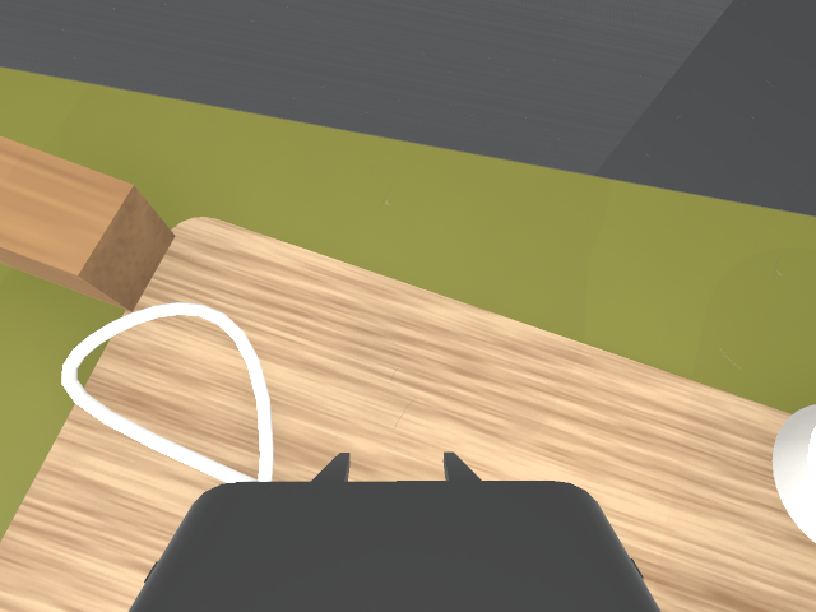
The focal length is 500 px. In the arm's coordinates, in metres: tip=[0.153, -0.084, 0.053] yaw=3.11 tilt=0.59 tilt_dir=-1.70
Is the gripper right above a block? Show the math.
Block: pixel (77, 226)
Where the gripper would land: (392, 458)
Gap right in the image: about -0.094 m
Gap up in the image: about 0.064 m
Image right, in the arm's axes = (cos(yaw), sin(yaw)) = (cos(3.11), sin(3.11)) = (-1.000, 0.032)
Image up, in the arm's axes = (-sin(yaw), cos(yaw)) = (-0.032, -1.000)
Move = gap right * image right + gap up * image up = -0.094 * (-1.000, 0.032) + 0.064 * (-0.032, -1.000) = (0.092, -0.067) m
New position = tip + move = (0.153, -0.084) + (0.092, -0.067) = (0.245, -0.151) m
Distance to move = sqrt(0.092^2 + (-0.067)^2) = 0.114 m
Lined up (within 0.02 m)? 0.114 >= 0.02, so no
